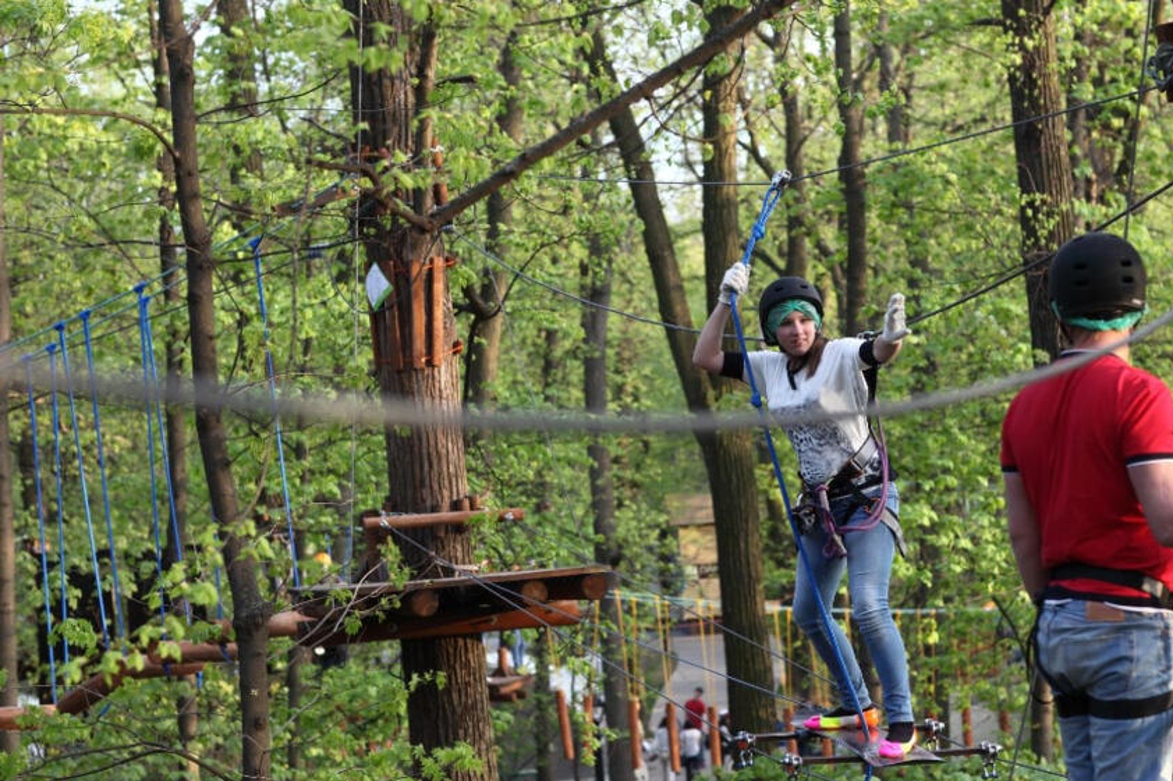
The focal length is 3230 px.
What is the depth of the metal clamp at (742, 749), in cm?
1365.1
